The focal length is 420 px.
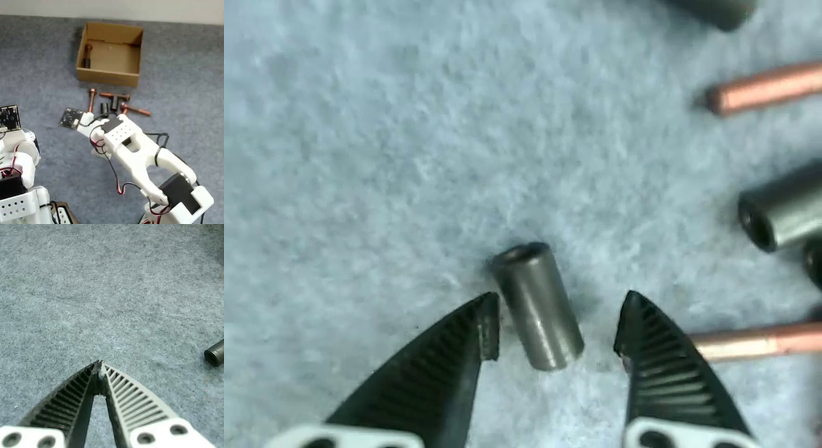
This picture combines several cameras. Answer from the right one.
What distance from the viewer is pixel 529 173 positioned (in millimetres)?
122

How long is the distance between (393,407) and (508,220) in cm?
6.1

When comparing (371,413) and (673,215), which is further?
(673,215)

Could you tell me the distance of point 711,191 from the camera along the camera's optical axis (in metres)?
0.13

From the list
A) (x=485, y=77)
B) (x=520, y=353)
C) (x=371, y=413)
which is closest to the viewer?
(x=371, y=413)

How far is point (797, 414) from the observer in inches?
6.12

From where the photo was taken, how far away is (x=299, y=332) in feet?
0.42

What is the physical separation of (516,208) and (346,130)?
0.05 meters

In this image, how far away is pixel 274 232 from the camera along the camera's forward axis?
120mm

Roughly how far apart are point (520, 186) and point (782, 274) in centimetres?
9.1

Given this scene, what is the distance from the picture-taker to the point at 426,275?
0.13 metres

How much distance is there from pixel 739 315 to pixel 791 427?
0.06 metres

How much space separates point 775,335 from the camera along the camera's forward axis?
137 millimetres

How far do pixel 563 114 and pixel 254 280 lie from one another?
10.2cm

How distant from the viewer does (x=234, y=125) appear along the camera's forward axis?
11.1 centimetres

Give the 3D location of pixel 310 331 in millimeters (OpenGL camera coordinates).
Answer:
(-68, -33, -129)

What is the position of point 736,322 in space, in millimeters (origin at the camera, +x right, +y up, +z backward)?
(68, -33, -142)

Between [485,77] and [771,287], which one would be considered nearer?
[485,77]

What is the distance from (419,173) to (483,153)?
19 mm

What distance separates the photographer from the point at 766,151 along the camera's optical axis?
12.7 centimetres

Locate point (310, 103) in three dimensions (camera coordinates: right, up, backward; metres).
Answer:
(-0.059, 0.032, -0.112)

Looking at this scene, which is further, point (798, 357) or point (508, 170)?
point (798, 357)

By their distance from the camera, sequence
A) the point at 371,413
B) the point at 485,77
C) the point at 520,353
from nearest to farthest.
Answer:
the point at 371,413 → the point at 485,77 → the point at 520,353
